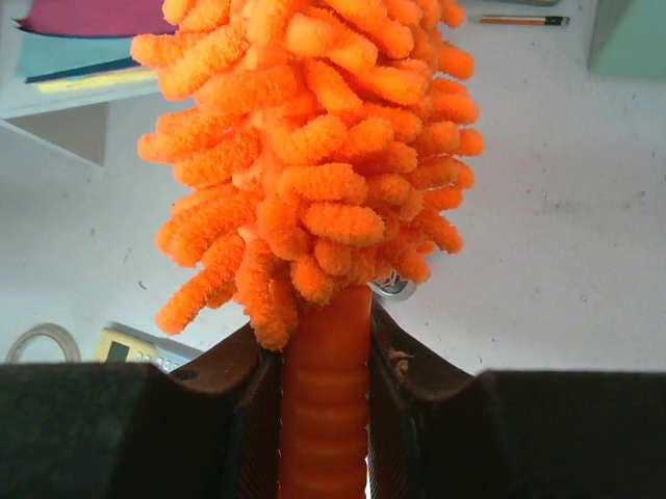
camera range to point (270, 40): 8.7 centimetres
depth at point (396, 132): 9.6 centimetres
point (180, 75) depth (from camera): 9.4 centimetres
more distant of point (615, 143) / point (208, 230): Point (615, 143)
depth of point (562, 198): 34.3 centimetres
